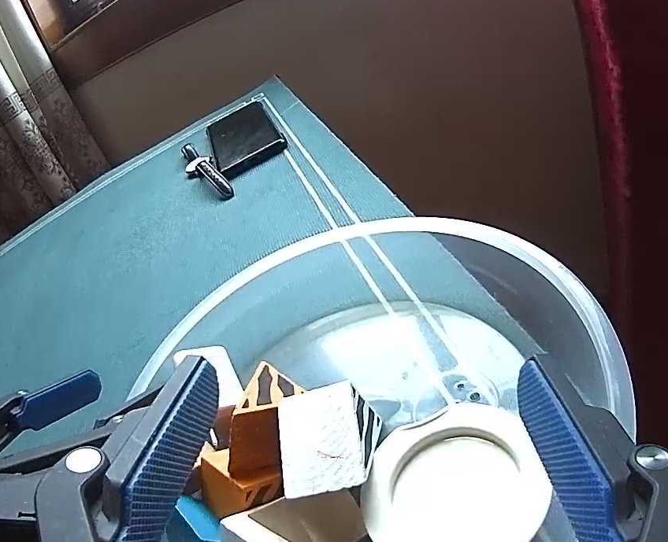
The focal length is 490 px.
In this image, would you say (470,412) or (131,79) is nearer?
(470,412)

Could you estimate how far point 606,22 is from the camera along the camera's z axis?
0.337m

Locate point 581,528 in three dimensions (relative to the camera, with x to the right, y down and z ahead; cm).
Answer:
(4.6, 5.1, 7.4)

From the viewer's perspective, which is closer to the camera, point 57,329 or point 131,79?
point 57,329

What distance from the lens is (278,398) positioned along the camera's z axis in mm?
201

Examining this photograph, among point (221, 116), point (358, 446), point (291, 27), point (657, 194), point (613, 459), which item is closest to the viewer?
point (613, 459)

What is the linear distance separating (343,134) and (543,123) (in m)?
0.334

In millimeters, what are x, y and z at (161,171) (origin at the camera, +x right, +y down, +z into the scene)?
(-210, -117, 554)

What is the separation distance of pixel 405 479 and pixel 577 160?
0.694 metres

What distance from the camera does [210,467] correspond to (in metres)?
0.187

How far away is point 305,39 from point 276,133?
32.6 centimetres

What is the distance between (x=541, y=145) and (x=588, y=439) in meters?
0.721

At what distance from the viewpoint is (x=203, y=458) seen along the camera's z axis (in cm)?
19.0

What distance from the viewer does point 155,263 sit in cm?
39.3

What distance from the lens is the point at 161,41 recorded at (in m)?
0.777

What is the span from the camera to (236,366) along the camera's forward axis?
264mm

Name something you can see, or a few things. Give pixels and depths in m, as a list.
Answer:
- lid [464,496]: 0.148 m

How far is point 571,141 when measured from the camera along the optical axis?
0.678m
